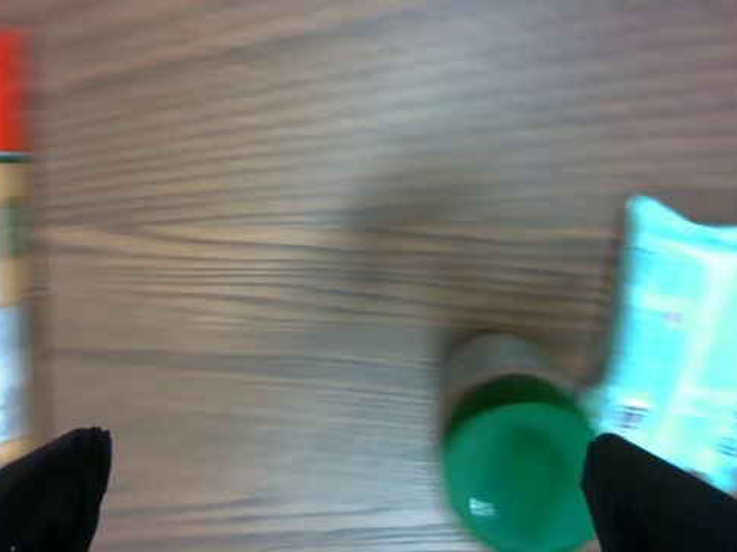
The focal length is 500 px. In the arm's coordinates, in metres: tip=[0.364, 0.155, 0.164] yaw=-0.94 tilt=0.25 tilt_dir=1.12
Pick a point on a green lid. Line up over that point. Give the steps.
Green lid: at (515, 446)
Spot straight below the gripper: (390, 273)
Offset right in the picture ≈ 0.050 m
Offset up in the picture ≈ -0.045 m
Picture right, in the arm's axes = (cos(yaw), sin(yaw)) = (cos(-0.94), sin(-0.94)) = (0.590, -0.808)
Picture up, in the arm's axes = (-sin(yaw), cos(yaw)) = (0.808, 0.590)
Move = offset right × picture right + offset up × picture up = 0.050 × (0.590, -0.808) + (-0.045) × (0.808, 0.590) = (-0.007, -0.067) m
Goal = tip + move = (0.364, 0.155) + (-0.007, -0.067) = (0.357, 0.088) m
Distance to move = √((-0.007)² + (-0.067)²) = 0.067 m
Lined up before the move (within 0.02 m)? 0.067 ≥ 0.02, so no
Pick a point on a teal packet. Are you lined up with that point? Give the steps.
Teal packet: at (723, 284)
Spot straight below the gripper: (390, 273)
Offset right in the picture ≈ 0.146 m
Offset up in the picture ≈ 0.005 m (measured in the arm's xy plane; from this camera angle, the point appears below the landing spot)
Picture right, in the arm's axes = (cos(yaw), sin(yaw)) = (cos(-0.94), sin(-0.94)) = (0.590, -0.808)
Picture up, in the arm's axes = (-sin(yaw), cos(yaw)) = (0.808, 0.590)
Move = offset right × picture right + offset up × picture up = 0.146 × (0.590, -0.808) + 0.005 × (0.808, 0.590) = (0.090, -0.115) m
Goal = tip + move = (0.364, 0.155) + (0.090, -0.115) = (0.454, 0.040) m
Distance to move = √(0.090² + (-0.115)²) = 0.146 m
Lined up (within 0.02 m)? 0.146 ≥ 0.02, so no
